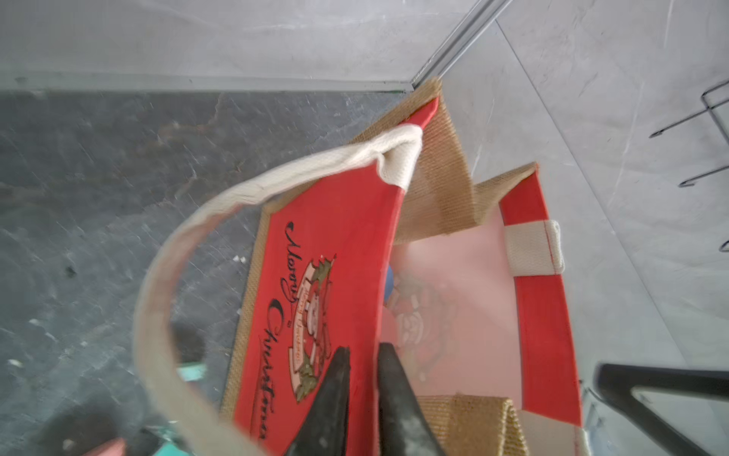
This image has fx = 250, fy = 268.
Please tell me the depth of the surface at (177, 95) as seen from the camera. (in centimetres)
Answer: The depth is 31.6 cm.
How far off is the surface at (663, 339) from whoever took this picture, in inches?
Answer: 17.3 in from the camera.
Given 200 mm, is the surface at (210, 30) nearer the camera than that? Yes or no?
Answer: No.
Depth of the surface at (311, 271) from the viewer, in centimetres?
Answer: Roughly 17.7 cm.
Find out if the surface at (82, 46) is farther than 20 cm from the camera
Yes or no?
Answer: Yes.
